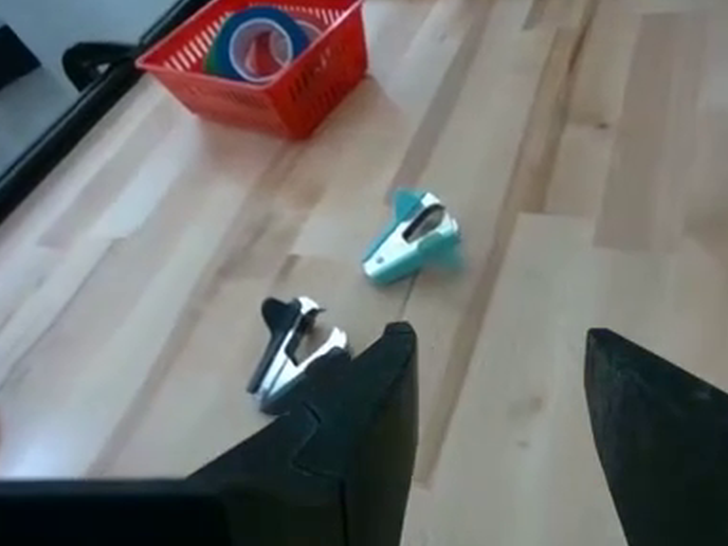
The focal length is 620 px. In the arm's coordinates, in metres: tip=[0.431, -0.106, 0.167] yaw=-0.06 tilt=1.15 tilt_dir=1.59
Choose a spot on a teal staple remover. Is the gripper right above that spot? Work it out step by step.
Teal staple remover: at (414, 243)
Where the gripper would land: below the picture
Gap right in the picture ≈ -0.050 m
Gap up in the picture ≈ 0.164 m
Picture right, in the arm's axes = (cos(yaw), sin(yaw)) = (cos(-0.06), sin(-0.06)) = (0.998, -0.060)
Picture up, in the arm's axes = (-sin(yaw), cos(yaw)) = (0.060, 0.998)
Move = gap right · picture right + gap up · picture up = -0.050 · (0.998, -0.060) + 0.164 · (0.060, 0.998) = (-0.040, 0.167) m
Target = tip + move = (0.431, -0.106) + (-0.040, 0.167) = (0.391, 0.061) m
Distance to move = √((-0.040)² + 0.167²) = 0.172 m
Lined up (within 0.02 m)? 0.172 ≥ 0.02, so no
